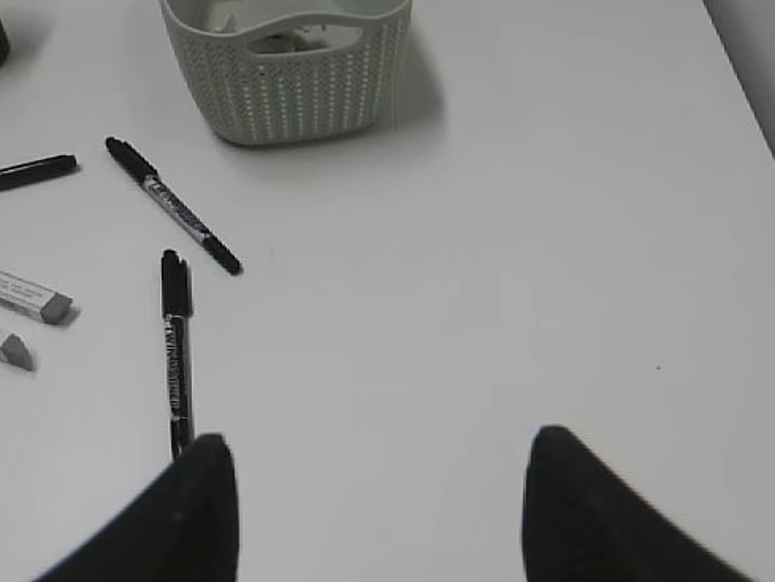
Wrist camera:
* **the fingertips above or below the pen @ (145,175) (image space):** below
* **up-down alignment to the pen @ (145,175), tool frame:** 1.6 in down
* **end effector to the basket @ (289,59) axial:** 14.8 in
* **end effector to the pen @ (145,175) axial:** 15.2 in
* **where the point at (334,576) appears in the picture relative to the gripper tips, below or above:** below
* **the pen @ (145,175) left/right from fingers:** 5.6 in left
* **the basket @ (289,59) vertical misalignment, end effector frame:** 1.1 in up
